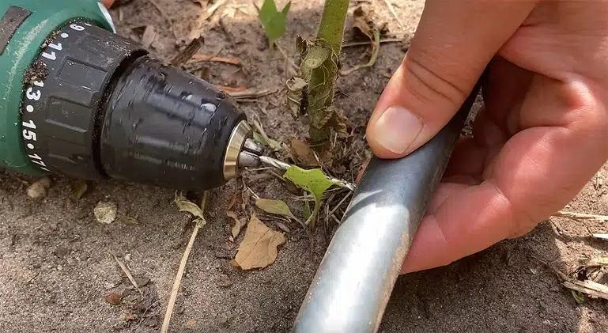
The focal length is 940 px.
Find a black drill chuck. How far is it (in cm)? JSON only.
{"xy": [127, 115], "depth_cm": 30.7}
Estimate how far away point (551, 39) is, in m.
0.30
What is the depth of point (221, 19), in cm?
40.1
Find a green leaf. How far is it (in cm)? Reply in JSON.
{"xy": [311, 186], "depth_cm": 31.9}
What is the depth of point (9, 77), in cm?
30.9
